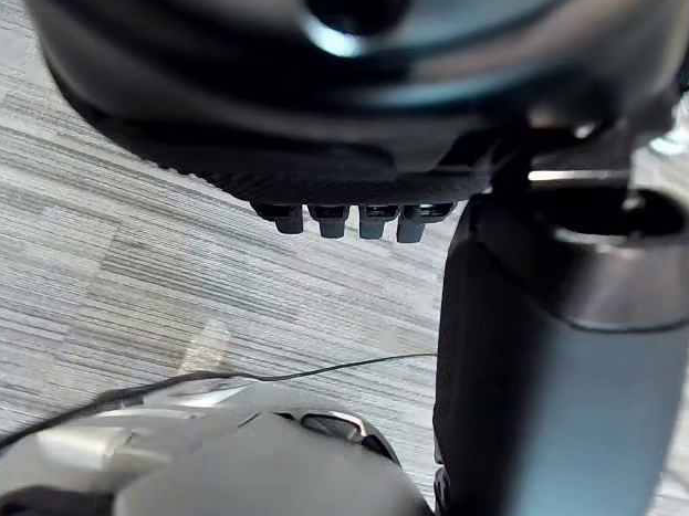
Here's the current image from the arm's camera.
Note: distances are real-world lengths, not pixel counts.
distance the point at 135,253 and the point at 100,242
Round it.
Straight line: 5 cm.

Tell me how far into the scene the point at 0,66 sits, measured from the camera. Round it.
Around 57 cm.

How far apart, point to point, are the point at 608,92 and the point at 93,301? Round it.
They're about 67 cm apart.

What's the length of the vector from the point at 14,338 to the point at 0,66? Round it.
Just about 45 cm.

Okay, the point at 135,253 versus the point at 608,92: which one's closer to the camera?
Closer: the point at 608,92

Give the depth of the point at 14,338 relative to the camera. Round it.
Depth: 51 cm.

